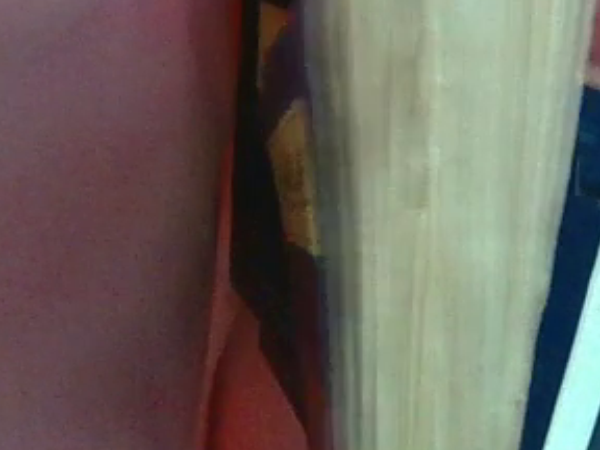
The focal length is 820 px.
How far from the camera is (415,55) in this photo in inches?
2.37

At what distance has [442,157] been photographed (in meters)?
0.062

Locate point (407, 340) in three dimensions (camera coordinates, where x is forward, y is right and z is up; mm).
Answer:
(65, 9, -9)

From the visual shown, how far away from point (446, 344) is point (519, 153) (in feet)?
0.053

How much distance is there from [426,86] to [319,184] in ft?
0.040

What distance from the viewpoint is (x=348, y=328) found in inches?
2.62

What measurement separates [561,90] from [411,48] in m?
0.013

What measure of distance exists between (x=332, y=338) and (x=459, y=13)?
1.10 inches

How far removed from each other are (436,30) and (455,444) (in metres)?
0.033

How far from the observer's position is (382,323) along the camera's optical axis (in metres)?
0.065

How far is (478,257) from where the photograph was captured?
0.064 m

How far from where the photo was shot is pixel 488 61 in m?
0.060

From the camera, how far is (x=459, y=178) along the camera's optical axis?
0.204 feet

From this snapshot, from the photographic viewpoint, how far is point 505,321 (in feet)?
0.215

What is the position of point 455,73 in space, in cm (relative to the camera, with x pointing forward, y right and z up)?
(6.0, 1.2, 1.1)

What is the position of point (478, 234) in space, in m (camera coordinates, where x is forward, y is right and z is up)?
(0.063, 0.014, -0.001)

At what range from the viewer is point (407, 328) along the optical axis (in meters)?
0.065
